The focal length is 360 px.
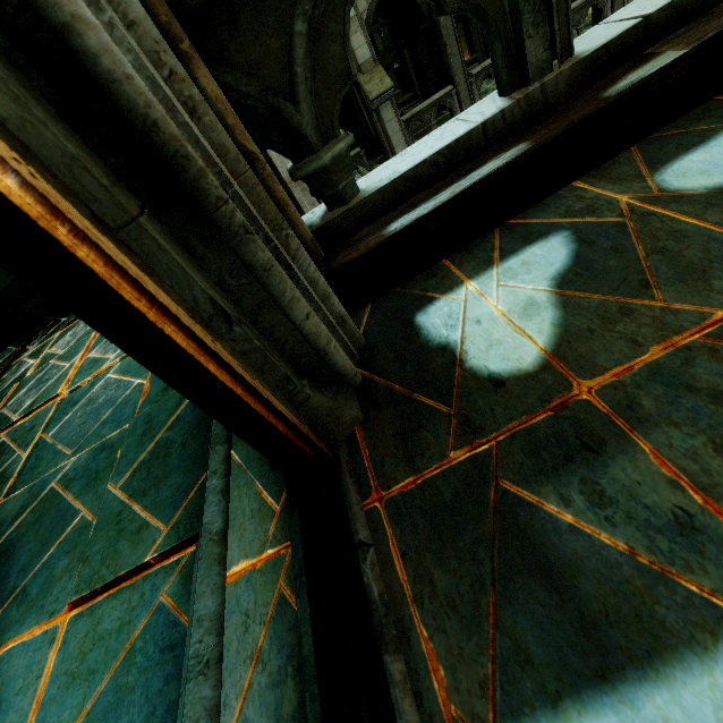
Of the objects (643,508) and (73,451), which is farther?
(73,451)

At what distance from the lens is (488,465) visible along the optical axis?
0.91 m

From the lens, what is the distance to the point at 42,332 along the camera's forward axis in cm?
562

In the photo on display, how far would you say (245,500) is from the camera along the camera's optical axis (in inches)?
47.5

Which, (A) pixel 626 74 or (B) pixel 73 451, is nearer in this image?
(A) pixel 626 74

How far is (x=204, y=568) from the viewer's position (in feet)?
3.61

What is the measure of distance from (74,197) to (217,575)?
1.02 metres

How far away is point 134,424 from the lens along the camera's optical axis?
7.21ft

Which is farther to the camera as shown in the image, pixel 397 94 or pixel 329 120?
pixel 397 94

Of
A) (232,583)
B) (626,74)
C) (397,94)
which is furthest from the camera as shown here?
(397,94)

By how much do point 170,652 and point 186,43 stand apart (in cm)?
190

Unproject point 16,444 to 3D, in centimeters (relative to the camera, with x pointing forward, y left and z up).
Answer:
(299, 284, -69)

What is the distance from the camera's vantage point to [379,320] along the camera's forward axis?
59.4 inches

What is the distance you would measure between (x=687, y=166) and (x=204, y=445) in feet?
7.27

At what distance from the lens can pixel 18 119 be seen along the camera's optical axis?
61 cm

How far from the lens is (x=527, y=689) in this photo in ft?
2.05

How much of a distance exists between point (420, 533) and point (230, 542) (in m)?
0.62

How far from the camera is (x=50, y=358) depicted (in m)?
4.33

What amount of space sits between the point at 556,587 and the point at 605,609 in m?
0.08

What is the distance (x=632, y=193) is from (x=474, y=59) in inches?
977

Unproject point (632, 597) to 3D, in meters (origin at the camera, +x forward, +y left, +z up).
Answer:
(0.64, -0.48, -0.41)

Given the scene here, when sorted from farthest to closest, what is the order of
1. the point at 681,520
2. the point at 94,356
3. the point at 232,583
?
the point at 94,356
the point at 232,583
the point at 681,520

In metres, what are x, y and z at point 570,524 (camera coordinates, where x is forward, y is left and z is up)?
(0.75, -0.43, -0.34)
